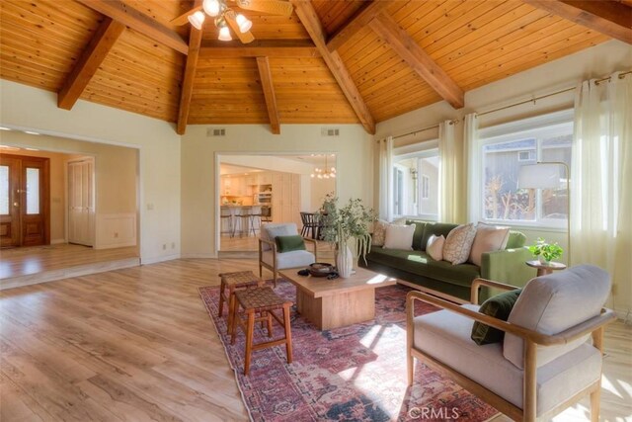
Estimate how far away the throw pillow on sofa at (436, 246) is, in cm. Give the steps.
Edges: (435, 235), (435, 260)
Real size ≈ 33.1 cm
Size in pixels = 260 - 235 = 25 px
Focal length ≈ 300 px
Depth = focal length × real size / size in pixels = 300 × 33.1 / 25 = 397.2 cm
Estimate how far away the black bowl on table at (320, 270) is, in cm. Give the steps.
Edges: (307, 269), (336, 270)
Real size ≈ 31.4 cm
Size in pixels = √((336 - 307)² + (270 - 269)²) = 29 px
Depth = focal length × real size / size in pixels = 300 × 31.4 / 29 = 324.8 cm
